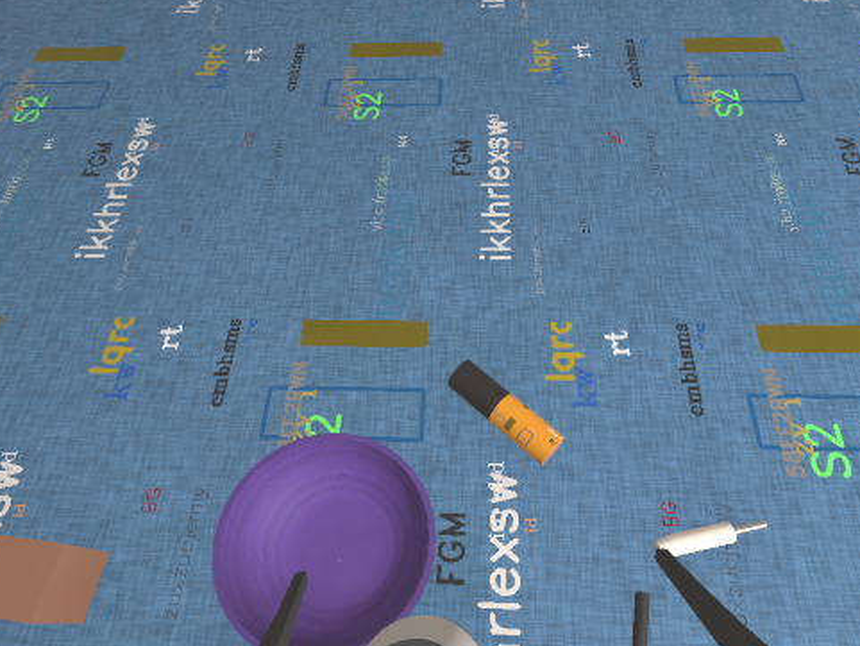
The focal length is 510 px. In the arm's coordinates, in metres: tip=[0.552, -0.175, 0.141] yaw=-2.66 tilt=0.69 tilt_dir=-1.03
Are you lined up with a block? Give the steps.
Block: pixel (34, 582)
Spot straight below the gripper: (475, 587)
Offset right in the image ≈ -0.188 m
Offset up in the image ≈ 0.012 m
Image right, in the arm's axes = (cos(yaw), sin(yaw)) = (cos(-2.66), sin(-2.66)) = (-0.886, -0.463)
Image up, in the arm's axes = (-sin(yaw), cos(yaw)) = (0.463, -0.886)
Move = offset right · image right + offset up · image up = -0.188 · (-0.886, -0.463) + 0.012 · (0.463, -0.886) = (0.172, 0.076) m
Target = tip + move = (0.552, -0.175) + (0.172, 0.076) = (0.724, -0.099) m
Length of the move = √(0.172² + 0.076²) = 0.188 m
Lined up (within 0.02 m)? 0.188 ≥ 0.02, so no
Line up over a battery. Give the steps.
Battery: pixel (505, 412)
Spot straight below the gripper: (475, 587)
Offset right in the image ≈ 0.022 m
Offset up in the image ≈ 0.080 m
Image right, in the arm's axes = (cos(yaw), sin(yaw)) = (cos(-2.66), sin(-2.66)) = (-0.886, -0.463)
Image up, in the arm's axes = (-sin(yaw), cos(yaw)) = (0.463, -0.886)
Move = offset right · image right + offset up · image up = 0.022 · (-0.886, -0.463) + 0.080 · (0.463, -0.886) = (0.018, -0.081) m
Target = tip + move = (0.552, -0.175) + (0.018, -0.081) = (0.570, -0.256) m
Length of the move = √(0.018² + (-0.081)²) = 0.083 m
Lined up to begin with (within 0.02 m)? 0.083 ≥ 0.02, so no
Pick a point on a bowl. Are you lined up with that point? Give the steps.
Bowl: pixel (329, 534)
Spot straight below the gripper: (475, 587)
Offset right in the image ≈ -0.068 m
Offset up in the image ≈ 0.029 m
Image right, in the arm's axes = (cos(yaw), sin(yaw)) = (cos(-2.66), sin(-2.66)) = (-0.886, -0.463)
Image up, in the arm's axes = (-sin(yaw), cos(yaw)) = (0.463, -0.886)
Move = offset right · image right + offset up · image up = -0.068 · (-0.886, -0.463) + 0.029 · (0.463, -0.886) = (0.074, 0.006) m
Target = tip + move = (0.552, -0.175) + (0.074, 0.006) = (0.626, -0.169) m
Length of the move = √(0.074² + 0.006²) = 0.074 m
Lined up (within 0.02 m)? 0.074 ≥ 0.02, so no
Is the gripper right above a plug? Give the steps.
Plug: pixel (707, 537)
Spot straight below the gripper: (475, 587)
Offset right in the image ≈ 0.109 m
Offset up in the image ≈ 0.014 m
Image right, in the arm's axes = (cos(yaw), sin(yaw)) = (cos(-2.66), sin(-2.66)) = (-0.886, -0.463)
Image up, in the arm's axes = (-sin(yaw), cos(yaw)) = (0.463, -0.886)
Move = offset right · image right + offset up · image up = 0.109 · (-0.886, -0.463) + 0.014 · (0.463, -0.886) = (-0.090, -0.063) m
Target = tip + move = (0.552, -0.175) + (-0.090, -0.063) = (0.462, -0.238) m
Length of the move = √((-0.090)² + (-0.063)²) = 0.110 m
Lined up (within 0.02 m)? 0.110 ≥ 0.02, so no
